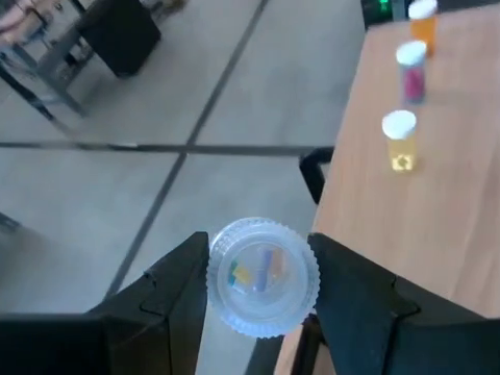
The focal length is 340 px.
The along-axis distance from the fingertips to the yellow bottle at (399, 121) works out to 19.0 cm.
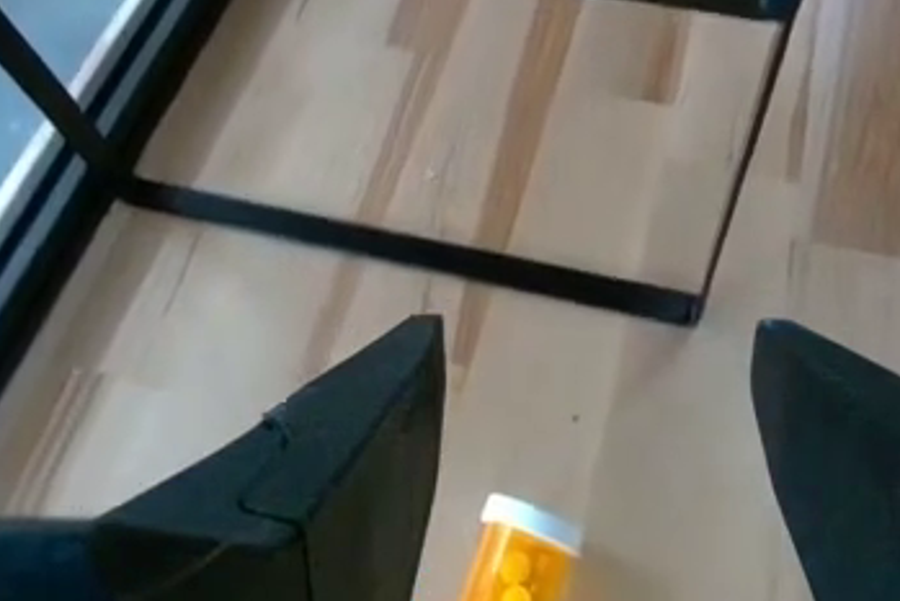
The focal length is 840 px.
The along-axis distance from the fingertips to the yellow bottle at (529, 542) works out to 7.3 cm.
